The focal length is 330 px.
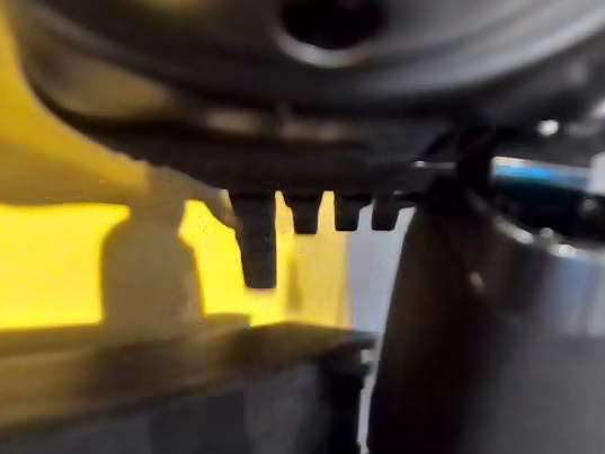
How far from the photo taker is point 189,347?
0.111m

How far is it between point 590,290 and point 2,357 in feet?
0.421

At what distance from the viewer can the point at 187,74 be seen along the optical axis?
0.049 meters

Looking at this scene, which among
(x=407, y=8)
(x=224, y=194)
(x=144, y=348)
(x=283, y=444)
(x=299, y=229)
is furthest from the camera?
(x=224, y=194)

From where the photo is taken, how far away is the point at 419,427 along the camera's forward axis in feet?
0.199

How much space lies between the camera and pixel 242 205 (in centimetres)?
9.2

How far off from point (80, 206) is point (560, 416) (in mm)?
134

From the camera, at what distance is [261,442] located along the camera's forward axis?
80mm

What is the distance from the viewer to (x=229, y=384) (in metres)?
0.073

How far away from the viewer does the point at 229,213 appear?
18.5cm

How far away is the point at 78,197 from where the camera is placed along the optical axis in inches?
4.52

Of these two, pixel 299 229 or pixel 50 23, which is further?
pixel 299 229

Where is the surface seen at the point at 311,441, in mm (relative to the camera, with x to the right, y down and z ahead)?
(2, 61, 91)

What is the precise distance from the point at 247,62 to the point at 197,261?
0.128 metres

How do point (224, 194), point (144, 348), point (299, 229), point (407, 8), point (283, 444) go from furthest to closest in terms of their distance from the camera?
point (224, 194) > point (299, 229) > point (144, 348) > point (283, 444) > point (407, 8)

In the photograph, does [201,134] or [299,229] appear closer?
[201,134]

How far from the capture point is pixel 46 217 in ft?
0.348

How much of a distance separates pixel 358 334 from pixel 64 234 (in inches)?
5.34

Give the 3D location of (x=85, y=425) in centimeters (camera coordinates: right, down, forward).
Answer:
(-4.9, 4.5, 7.7)

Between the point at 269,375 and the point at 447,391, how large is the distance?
4.1 centimetres

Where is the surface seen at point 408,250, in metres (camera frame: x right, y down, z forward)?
(0.021, 0.005, 0.065)

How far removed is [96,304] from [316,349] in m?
0.079

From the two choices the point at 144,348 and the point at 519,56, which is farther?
the point at 144,348
